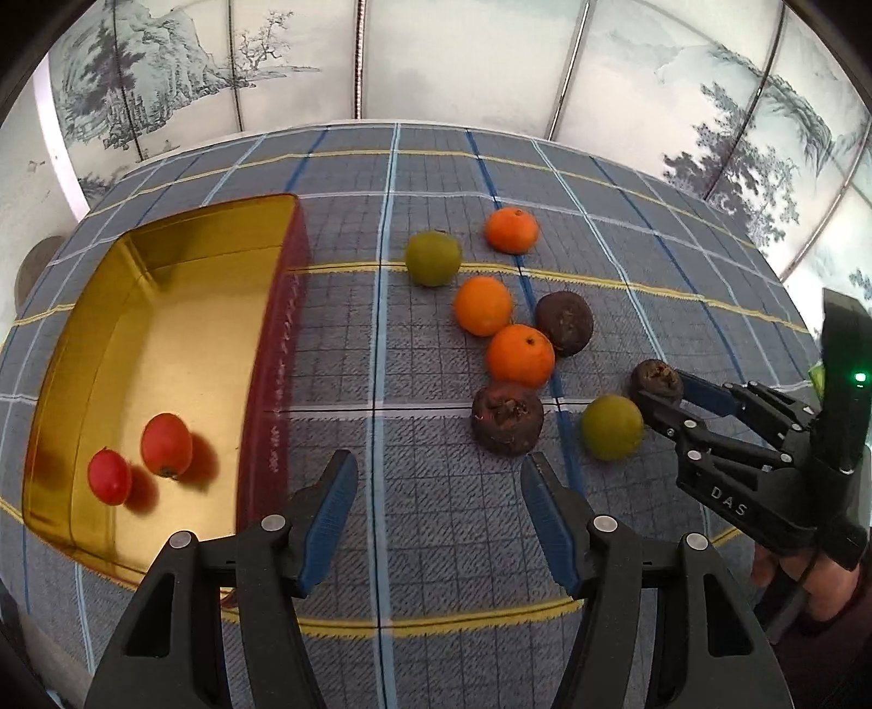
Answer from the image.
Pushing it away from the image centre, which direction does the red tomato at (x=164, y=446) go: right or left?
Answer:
left
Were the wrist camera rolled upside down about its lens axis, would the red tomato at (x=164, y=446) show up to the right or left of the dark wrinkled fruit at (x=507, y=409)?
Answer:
right
